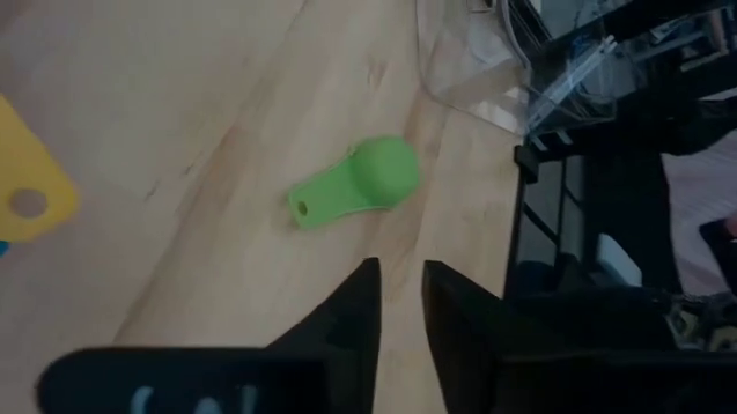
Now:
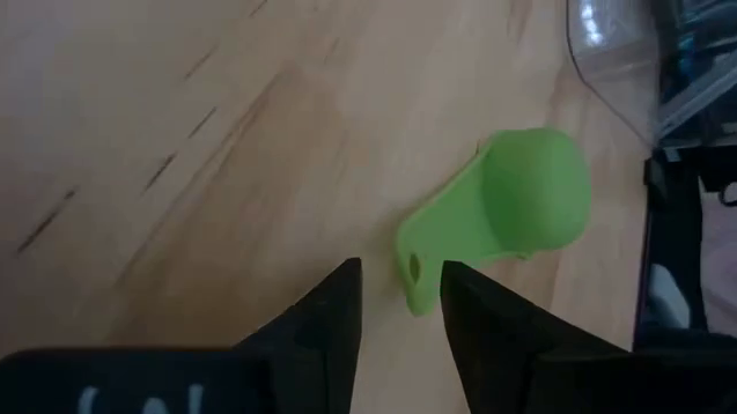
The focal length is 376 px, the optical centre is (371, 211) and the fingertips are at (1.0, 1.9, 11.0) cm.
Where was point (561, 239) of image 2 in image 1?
[396, 198]
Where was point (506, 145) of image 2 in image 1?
[363, 149]
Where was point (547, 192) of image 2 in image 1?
[382, 173]
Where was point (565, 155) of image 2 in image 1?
[396, 152]
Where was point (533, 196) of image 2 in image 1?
[375, 175]
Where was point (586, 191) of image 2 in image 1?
[412, 171]
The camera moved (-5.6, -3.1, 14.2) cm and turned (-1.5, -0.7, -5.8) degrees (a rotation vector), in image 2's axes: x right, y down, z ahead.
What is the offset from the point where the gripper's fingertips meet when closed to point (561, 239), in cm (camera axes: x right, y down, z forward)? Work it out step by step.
Match in image 1: (396, 198)
Lens distortion: small
Corrected for the turn = (396, 198) rotated by (1.5, 0.7, 5.8) degrees = (402, 191)
Shift in x = 402 - 561 = -159 px
Pixels from centre = 402 - 371 = 31 px
Depth = (focal length × move right - pixels from centre × move ahead) / shift = (376 × (-5.6) - 31 × 14.2) / (-159) = (-2105.6 - 440.2) / (-159) = -2545.8 / (-159) = 16.0 cm
Right of the camera = (x - centre x) × depth / focal length = (561 - 371) × 16.0 / 376 = 8.1 cm
Down from the camera = (y - centre y) × depth / focal length = (239 - 211) × 16.0 / 376 = 1.2 cm
From the fingertips = (right, down, depth) - fingertips = (8.1, 1.2, 16.0) - (1.0, 1.9, 11.0) = (7.1, -0.7, 5.0) cm
If I closed now, would that point be between the fingertips? no
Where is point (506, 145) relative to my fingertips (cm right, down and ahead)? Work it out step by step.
Match in image 1: (363, 149)
Lens distortion: small
Corrected for the turn = (363, 149) rotated by (1.5, 0.7, 5.8) degrees = (374, 139)
Shift in x = 374 - 506 = -132 px
Pixels from centre = 374 - 371 = 3 px
Depth = (focal length × move right - pixels from centre × move ahead) / shift = (376 × (-5.6) - 3 × 14.2) / (-132) = (-2105.6 - 42.6) / (-132) = -2148.2 / (-132) = 16.3 cm
Right of the camera = (x - centre x) × depth / focal length = (506 - 371) × 16.3 / 376 = 5.9 cm
Down from the camera = (y - centre y) × depth / focal length = (145 - 211) × 16.3 / 376 = -2.9 cm
From the fingertips = (right, down, depth) - fingertips = (5.9, -2.9, 16.3) - (1.0, 1.9, 11.0) = (4.9, -4.8, 5.3) cm
If I closed now, would that point be between the fingertips? no
